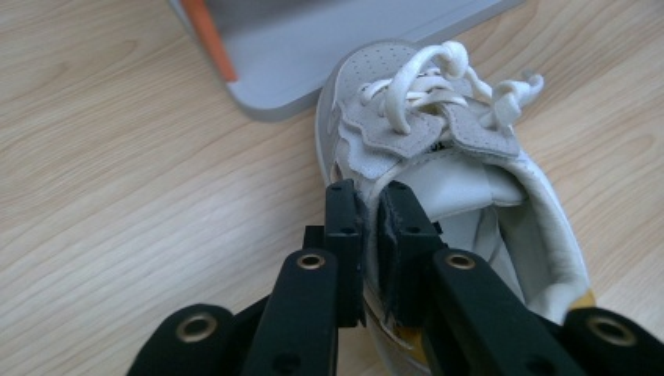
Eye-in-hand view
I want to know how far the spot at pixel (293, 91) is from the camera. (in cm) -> 19.3
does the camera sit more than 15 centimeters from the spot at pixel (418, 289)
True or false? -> false
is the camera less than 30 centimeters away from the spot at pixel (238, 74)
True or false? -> true
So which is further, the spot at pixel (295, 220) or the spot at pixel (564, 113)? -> spot at pixel (564, 113)
